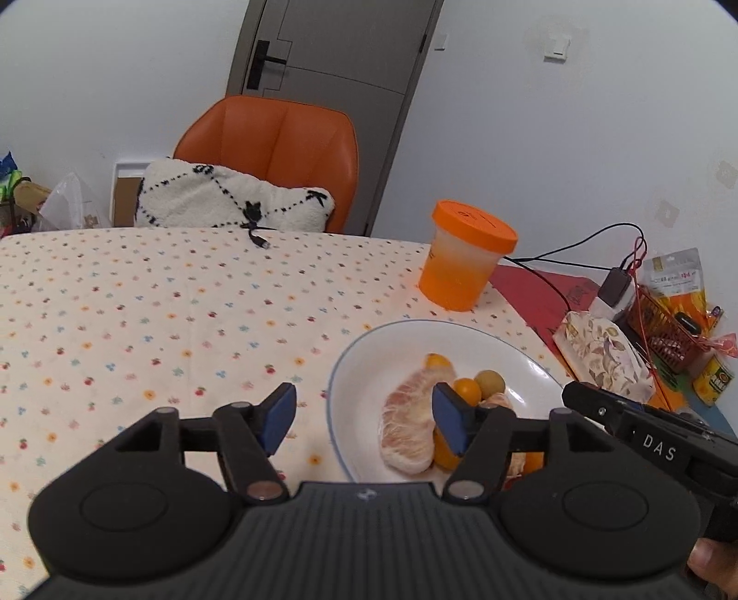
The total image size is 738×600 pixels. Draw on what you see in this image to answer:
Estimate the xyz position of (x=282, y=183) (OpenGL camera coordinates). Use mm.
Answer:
(-205, 308, -792)

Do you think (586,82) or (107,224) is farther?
(107,224)

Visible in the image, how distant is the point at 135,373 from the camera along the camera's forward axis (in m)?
0.199

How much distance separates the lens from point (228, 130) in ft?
2.351

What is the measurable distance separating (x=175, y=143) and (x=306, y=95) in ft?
2.042

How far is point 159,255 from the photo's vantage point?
0.320 m

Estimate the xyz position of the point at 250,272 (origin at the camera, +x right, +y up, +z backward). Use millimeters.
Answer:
(-120, 37, -340)

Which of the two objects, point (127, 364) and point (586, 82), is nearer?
point (127, 364)

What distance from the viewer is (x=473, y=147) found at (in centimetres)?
113.5

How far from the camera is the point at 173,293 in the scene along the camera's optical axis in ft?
0.915

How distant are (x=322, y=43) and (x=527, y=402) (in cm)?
157.1

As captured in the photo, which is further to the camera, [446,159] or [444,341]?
[446,159]

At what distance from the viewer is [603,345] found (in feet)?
1.017

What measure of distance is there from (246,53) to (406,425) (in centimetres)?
154.0

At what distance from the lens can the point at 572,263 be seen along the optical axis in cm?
80.8

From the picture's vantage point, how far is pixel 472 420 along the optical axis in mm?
107

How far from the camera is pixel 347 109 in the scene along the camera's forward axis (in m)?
1.412

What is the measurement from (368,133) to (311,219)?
1058 millimetres

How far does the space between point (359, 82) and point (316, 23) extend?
364mm

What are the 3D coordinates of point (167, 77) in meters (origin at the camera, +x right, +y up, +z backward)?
(-0.836, 0.974, -1.019)

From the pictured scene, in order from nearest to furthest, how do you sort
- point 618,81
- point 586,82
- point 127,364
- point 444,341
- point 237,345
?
point 127,364
point 237,345
point 444,341
point 618,81
point 586,82

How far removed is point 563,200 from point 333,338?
33.63 inches

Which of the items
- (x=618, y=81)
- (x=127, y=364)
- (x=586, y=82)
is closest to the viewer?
(x=127, y=364)
